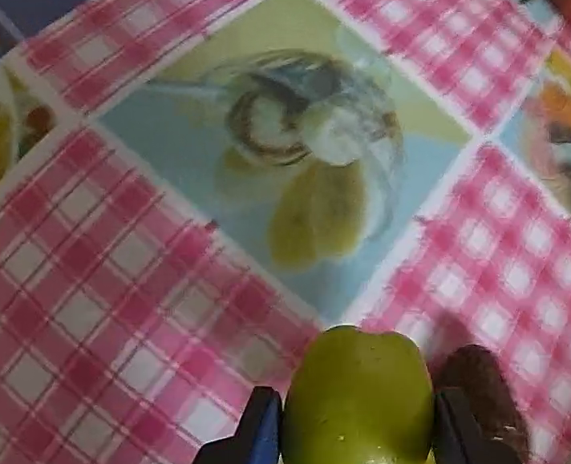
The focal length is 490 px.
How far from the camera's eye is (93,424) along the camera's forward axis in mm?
135

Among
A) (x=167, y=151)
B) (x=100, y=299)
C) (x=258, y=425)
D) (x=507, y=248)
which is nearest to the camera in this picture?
(x=258, y=425)

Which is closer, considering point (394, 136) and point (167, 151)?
point (167, 151)

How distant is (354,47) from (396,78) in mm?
24

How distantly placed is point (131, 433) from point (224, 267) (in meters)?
0.062

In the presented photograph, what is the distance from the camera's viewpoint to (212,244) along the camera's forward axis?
16.5 cm

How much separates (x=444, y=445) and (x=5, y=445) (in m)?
0.127

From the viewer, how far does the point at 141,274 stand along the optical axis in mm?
155

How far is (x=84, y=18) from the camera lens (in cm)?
17.8

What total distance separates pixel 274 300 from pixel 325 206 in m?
0.041

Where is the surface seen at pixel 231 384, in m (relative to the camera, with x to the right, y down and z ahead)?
(-0.018, 0.048, 0.152)

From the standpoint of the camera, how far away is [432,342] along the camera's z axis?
0.177 meters

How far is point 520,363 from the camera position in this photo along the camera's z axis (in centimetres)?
18.6

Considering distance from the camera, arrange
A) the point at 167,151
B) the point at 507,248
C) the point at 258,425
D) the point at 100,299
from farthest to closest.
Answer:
1. the point at 507,248
2. the point at 167,151
3. the point at 100,299
4. the point at 258,425

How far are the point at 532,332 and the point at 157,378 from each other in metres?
0.156

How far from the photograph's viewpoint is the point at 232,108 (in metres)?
0.184

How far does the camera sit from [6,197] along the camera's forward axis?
14.9cm

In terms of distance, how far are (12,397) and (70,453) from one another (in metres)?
0.025

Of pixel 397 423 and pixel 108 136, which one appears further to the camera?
pixel 108 136

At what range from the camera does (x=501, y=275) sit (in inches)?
7.73

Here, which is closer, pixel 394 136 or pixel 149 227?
pixel 149 227

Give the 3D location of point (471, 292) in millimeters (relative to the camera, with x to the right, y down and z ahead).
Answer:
(76, 25, 189)

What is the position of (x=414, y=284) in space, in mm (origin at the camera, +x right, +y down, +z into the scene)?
(49, 20, 183)
